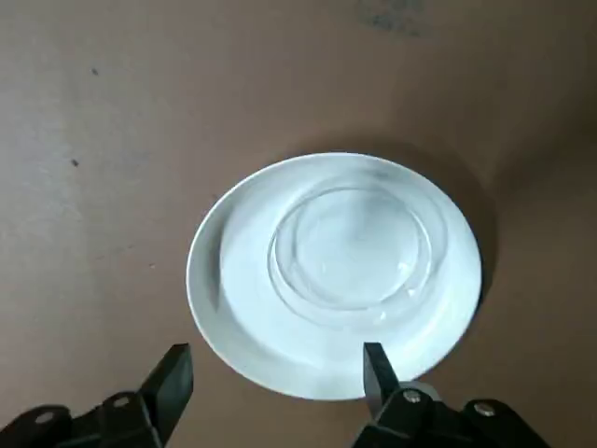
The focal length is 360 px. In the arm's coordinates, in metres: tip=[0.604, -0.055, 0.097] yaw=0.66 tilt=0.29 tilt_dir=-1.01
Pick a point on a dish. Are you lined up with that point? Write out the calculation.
Dish: pixel (337, 271)
Where the gripper would land: (290, 255)
Gap right in the image ~ 0.030 m
Gap up in the image ~ -0.012 m
Image right, in the arm's axes = (cos(yaw), sin(yaw)) = (cos(0.66), sin(0.66)) = (0.790, 0.613)
Image up, in the arm's axes = (-sin(yaw), cos(yaw)) = (-0.613, 0.790)
Move = gap right * image right + gap up * image up = 0.030 * (0.790, 0.613) + (-0.012) * (-0.613, 0.790) = (0.031, 0.009) m
Target = tip + move = (0.604, -0.055) + (0.031, 0.009) = (0.635, -0.046) m
Distance to move = sqrt(0.031**2 + 0.009**2) = 0.032 m
Lined up (within 0.02 m)? 0.032 >= 0.02, so no
